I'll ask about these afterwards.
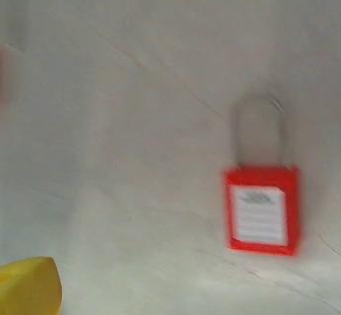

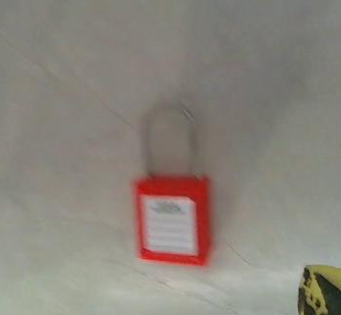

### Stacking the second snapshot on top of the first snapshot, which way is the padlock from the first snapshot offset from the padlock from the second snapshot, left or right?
right

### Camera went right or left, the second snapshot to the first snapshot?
left

